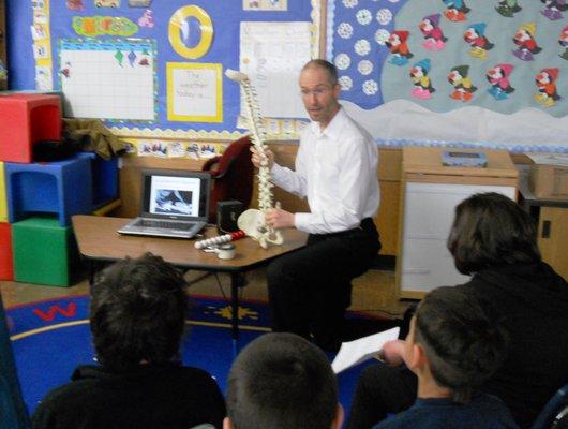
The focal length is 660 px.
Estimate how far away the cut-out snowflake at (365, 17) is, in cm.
427.3
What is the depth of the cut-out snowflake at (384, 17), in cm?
425.0
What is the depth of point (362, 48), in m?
4.332
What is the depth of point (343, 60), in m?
4.379
